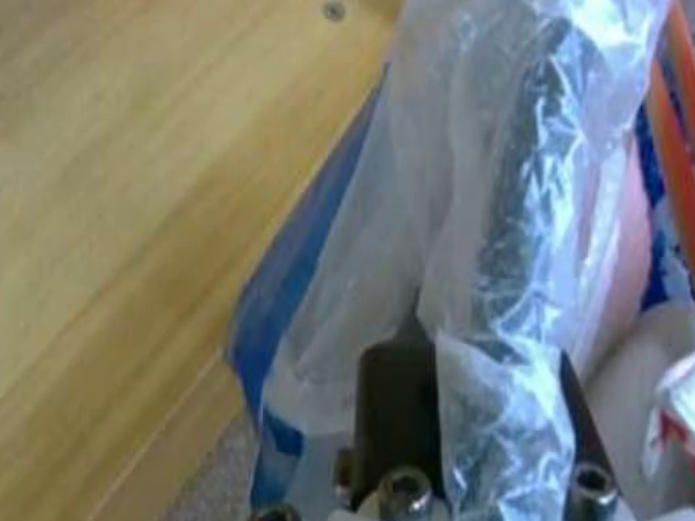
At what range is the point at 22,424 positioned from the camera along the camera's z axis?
1.015 ft

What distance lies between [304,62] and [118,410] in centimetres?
19.5

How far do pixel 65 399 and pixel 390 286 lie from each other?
9.01 inches

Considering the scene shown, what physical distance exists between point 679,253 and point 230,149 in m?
0.280

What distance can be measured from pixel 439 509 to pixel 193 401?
246 mm

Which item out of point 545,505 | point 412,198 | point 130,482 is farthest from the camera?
point 130,482

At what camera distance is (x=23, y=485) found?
299 millimetres

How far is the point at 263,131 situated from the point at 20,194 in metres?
0.130

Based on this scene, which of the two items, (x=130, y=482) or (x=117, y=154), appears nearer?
(x=130, y=482)

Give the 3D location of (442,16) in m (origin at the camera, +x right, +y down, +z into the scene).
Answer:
(0.019, -0.035, 0.130)

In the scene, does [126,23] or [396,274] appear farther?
[126,23]

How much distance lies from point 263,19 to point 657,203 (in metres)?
0.319

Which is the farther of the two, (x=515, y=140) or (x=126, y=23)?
(x=126, y=23)

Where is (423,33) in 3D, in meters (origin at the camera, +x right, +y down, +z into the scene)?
(0.015, -0.034, 0.134)

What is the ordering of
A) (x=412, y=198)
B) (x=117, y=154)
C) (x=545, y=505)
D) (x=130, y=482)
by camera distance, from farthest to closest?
1. (x=117, y=154)
2. (x=130, y=482)
3. (x=412, y=198)
4. (x=545, y=505)

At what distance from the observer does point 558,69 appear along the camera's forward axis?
0.109 metres

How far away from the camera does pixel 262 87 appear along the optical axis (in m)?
0.409

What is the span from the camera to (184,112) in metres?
0.393

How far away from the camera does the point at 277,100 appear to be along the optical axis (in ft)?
1.330

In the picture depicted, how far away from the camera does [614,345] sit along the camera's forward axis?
14.8 cm

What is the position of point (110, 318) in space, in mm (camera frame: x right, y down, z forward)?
(-117, 22, 336)

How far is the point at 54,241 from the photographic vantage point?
34.9 centimetres

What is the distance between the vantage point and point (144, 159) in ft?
1.235
